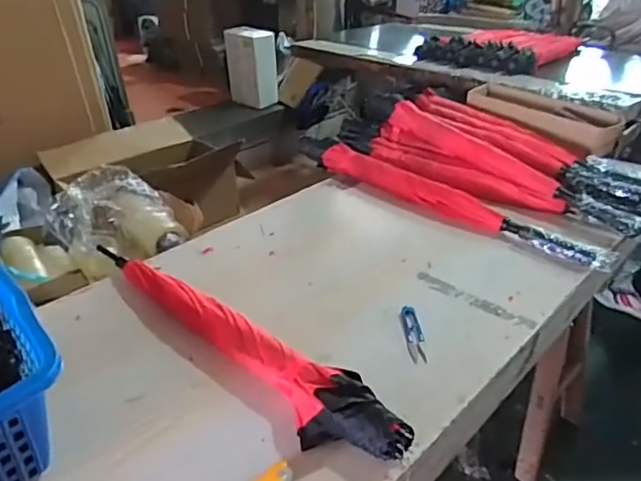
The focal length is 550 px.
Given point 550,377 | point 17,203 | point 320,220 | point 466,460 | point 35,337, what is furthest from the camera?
point 17,203

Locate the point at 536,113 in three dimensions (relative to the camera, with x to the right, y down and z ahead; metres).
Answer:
(0.587, -0.342, 1.476)

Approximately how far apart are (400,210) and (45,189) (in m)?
1.229

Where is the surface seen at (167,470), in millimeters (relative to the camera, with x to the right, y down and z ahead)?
(-177, 268, 640)

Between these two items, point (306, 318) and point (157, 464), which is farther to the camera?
point (306, 318)

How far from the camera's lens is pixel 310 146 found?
1.328 metres

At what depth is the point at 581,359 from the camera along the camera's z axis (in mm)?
1372

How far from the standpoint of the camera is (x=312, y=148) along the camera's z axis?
4.330 ft

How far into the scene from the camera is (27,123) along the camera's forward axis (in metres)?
1.917

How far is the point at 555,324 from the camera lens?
2.971 ft

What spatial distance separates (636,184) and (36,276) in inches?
53.58

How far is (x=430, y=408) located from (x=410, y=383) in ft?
0.167

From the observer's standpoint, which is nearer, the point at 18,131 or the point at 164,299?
the point at 164,299

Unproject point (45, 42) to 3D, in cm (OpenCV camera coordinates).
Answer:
(-91.6, -65.9, 189.3)

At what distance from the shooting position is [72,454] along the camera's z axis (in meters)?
0.654

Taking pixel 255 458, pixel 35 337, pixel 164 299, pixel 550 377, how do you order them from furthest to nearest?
pixel 550 377
pixel 164 299
pixel 255 458
pixel 35 337

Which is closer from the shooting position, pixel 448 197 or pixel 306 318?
pixel 306 318

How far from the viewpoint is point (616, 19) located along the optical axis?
2314mm

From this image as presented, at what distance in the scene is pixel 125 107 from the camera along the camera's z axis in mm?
2246

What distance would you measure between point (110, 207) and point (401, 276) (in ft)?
2.855

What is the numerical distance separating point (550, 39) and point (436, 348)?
1407 millimetres

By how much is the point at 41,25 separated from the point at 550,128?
1.643 metres

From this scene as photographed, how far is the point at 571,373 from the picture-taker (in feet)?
4.442
